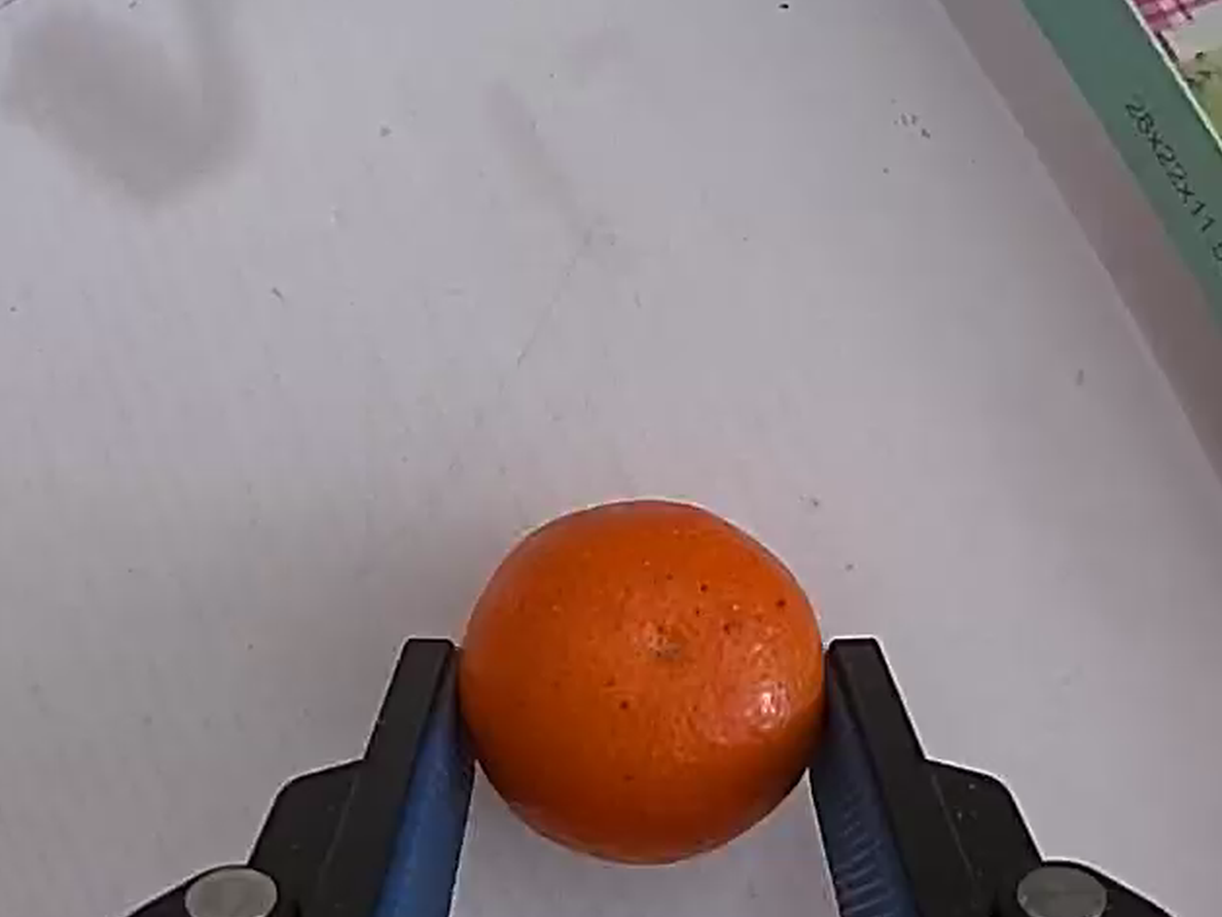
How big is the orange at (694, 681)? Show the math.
Real span ~ 3.4 cm
Opposite edges: (460, 681), (822, 681)
Apparent span = 822 - 460 = 362 px
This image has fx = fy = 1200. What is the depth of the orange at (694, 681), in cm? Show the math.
Depth = focal length * real span / apparent span = 1200 * 3.4 / 362 = 11.3 cm
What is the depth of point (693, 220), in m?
0.148
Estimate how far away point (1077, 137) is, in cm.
14.0
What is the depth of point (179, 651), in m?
0.137
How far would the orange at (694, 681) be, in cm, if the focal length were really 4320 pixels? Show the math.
Depth = focal length * real span / apparent span = 4320 * 3.4 / 362 = 40.6 cm
